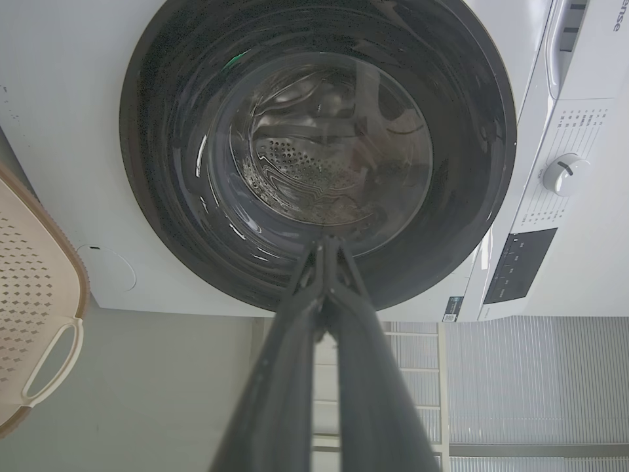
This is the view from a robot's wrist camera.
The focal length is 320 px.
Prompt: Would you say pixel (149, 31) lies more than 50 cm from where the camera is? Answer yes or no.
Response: no

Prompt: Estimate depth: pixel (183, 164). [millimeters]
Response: Estimated at 438 mm.

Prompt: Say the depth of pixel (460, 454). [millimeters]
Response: Depth: 1909 mm.

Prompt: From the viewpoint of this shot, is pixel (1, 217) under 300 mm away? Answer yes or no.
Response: no

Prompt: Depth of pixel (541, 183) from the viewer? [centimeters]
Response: That's 43.7 cm.

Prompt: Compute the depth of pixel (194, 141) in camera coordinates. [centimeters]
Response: Estimated at 43.0 cm.

